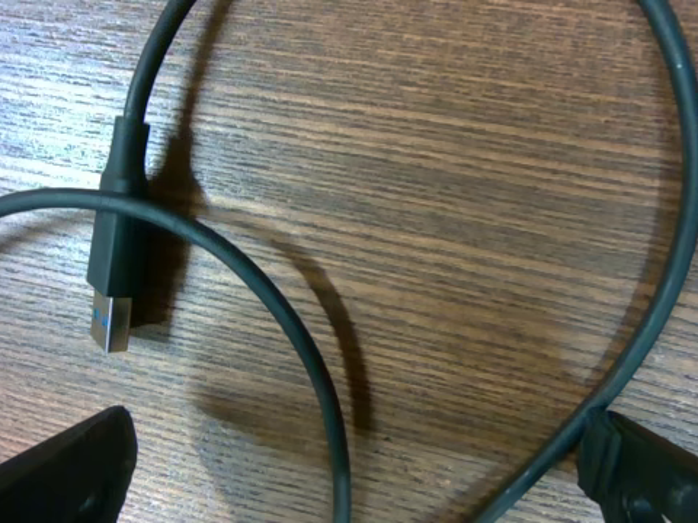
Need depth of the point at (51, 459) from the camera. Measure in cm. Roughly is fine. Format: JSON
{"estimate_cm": 7}
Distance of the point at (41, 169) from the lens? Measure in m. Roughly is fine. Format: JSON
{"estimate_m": 0.11}
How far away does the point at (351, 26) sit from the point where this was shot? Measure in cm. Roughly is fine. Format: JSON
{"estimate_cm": 10}
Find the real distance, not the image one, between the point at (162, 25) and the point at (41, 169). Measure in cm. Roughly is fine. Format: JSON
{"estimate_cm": 4}
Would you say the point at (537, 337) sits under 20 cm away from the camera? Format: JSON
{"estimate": true}
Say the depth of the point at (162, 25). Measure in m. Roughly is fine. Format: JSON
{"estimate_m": 0.10}
